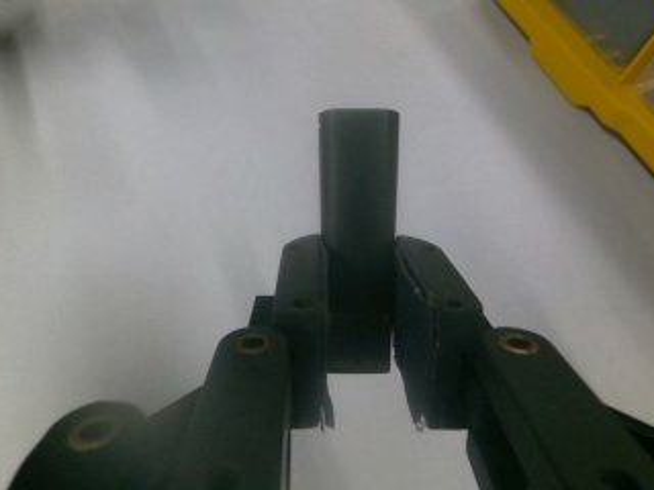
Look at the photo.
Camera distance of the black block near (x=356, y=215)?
9.0 centimetres or so.
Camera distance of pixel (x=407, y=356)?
8.3 centimetres or so.
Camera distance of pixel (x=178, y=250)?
23.3 centimetres or so.
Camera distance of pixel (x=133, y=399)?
19.9 centimetres or so.
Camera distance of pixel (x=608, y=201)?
24.8 centimetres or so.
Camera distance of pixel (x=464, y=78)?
29.2 centimetres or so.
